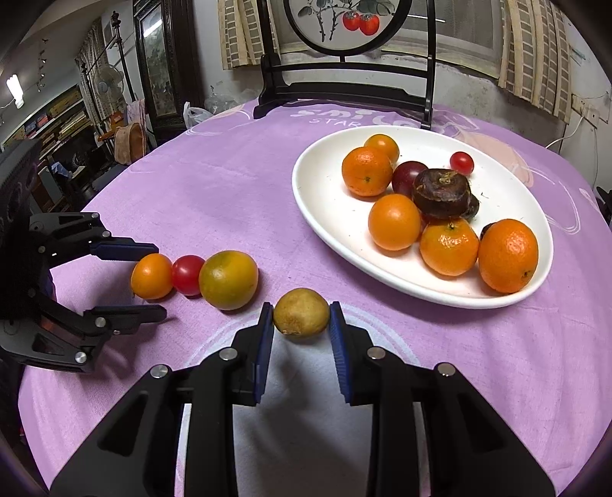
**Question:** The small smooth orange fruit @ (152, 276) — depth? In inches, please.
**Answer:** 5.7

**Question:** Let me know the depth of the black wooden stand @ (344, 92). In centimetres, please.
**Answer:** 38.9

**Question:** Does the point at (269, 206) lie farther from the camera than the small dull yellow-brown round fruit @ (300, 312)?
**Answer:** Yes

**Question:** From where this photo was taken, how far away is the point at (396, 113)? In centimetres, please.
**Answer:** 37.0

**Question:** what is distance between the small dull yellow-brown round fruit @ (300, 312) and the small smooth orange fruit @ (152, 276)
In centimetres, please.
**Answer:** 11.4

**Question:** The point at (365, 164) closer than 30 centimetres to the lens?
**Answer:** Yes

